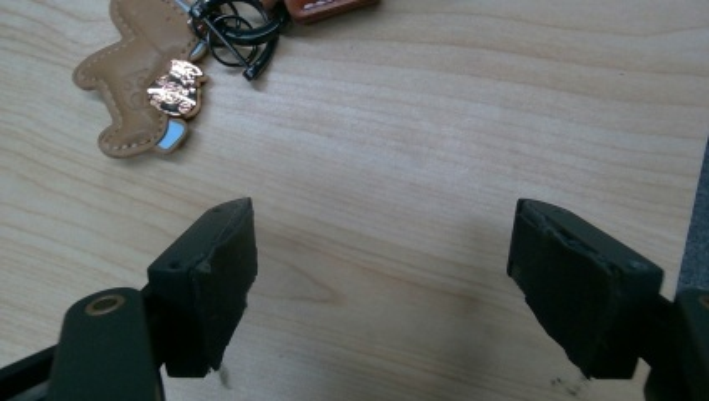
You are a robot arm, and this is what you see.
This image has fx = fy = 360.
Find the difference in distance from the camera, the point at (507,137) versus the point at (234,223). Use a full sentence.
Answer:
From the viewpoint, the point at (507,137) is farther than the point at (234,223) by approximately 3.6cm.
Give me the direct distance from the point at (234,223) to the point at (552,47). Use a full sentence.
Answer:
The straight-line distance between the point at (234,223) and the point at (552,47) is 11.4cm.
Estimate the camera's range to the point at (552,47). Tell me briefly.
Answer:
The point at (552,47) is at a depth of 11.9cm.
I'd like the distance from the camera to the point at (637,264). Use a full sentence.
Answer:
The z-distance from the camera to the point at (637,264) is 6.2cm.
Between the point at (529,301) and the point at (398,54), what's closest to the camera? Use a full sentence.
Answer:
Comparing the point at (529,301) and the point at (398,54), the smaller distance from the camera belongs to the point at (529,301).
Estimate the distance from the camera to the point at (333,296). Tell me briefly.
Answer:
The point at (333,296) sits 11.5cm from the camera.
